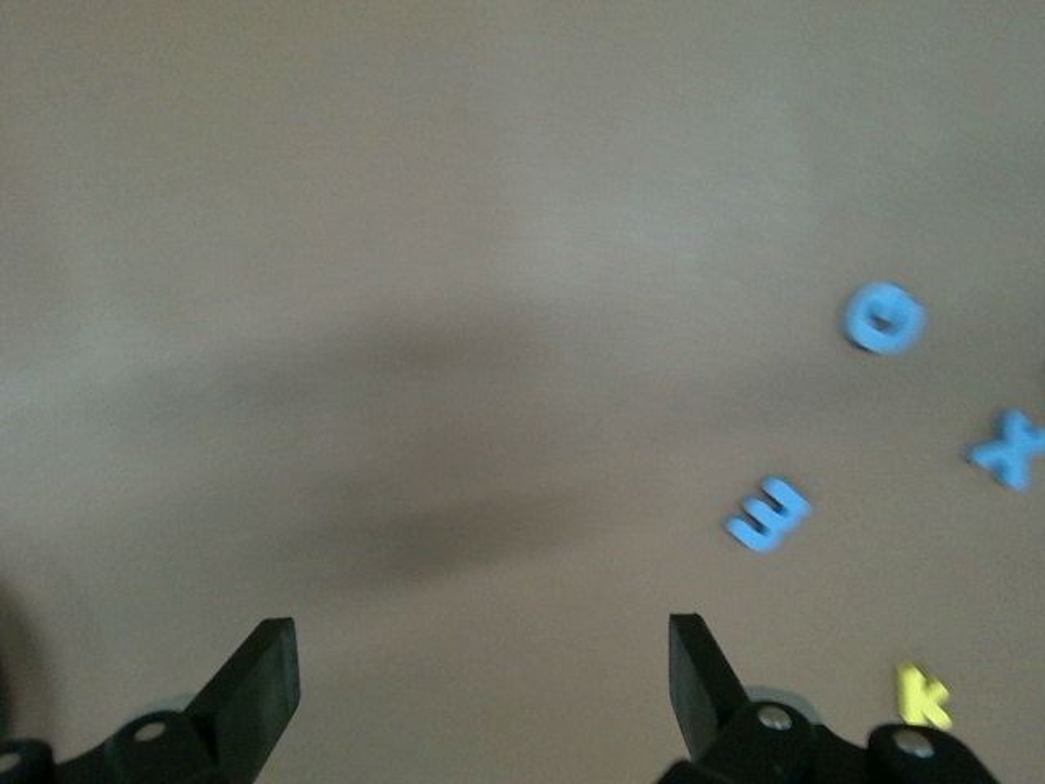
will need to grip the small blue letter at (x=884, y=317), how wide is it 0.037 m
